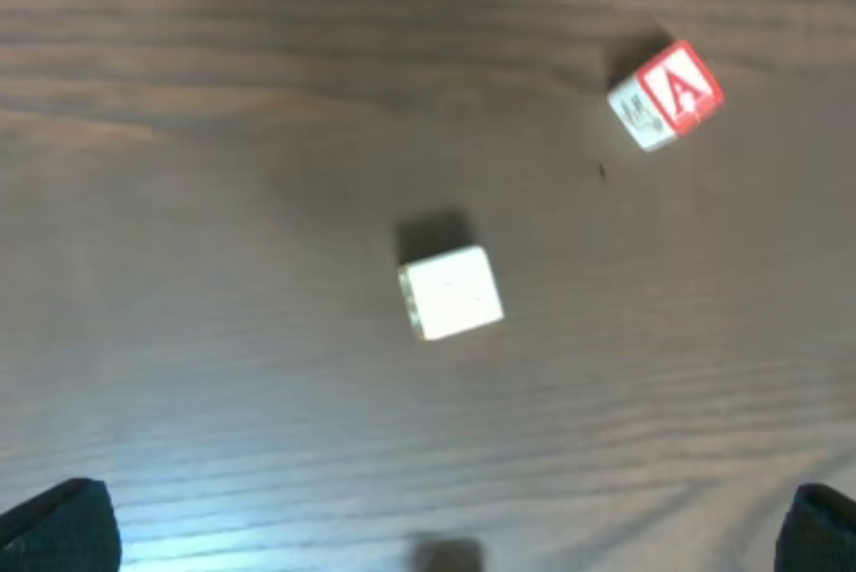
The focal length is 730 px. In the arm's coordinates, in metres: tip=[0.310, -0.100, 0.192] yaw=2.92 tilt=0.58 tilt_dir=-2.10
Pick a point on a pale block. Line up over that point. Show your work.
Pale block: at (448, 281)
Where the gripper would land: (337, 392)
Gap right in the picture ≈ 0.038 m
Gap up in the picture ≈ 0.043 m
Picture right, in the arm's axes = (cos(yaw), sin(yaw)) = (cos(2.92), sin(2.92)) = (-0.976, 0.220)
Picture up, in the arm's axes = (-sin(yaw), cos(yaw)) = (-0.220, -0.976)
Move = gap right × picture right + gap up × picture up = 0.038 × (-0.976, 0.220) + 0.043 × (-0.220, -0.976) = (-0.047, -0.034) m
Goal = tip + move = (0.310, -0.100) + (-0.047, -0.034) = (0.263, -0.134) m
Distance to move = √((-0.047)² + (-0.034)²) = 0.058 m
Lined up before moving (within 0.02 m)? 0.058 ≥ 0.02, so no
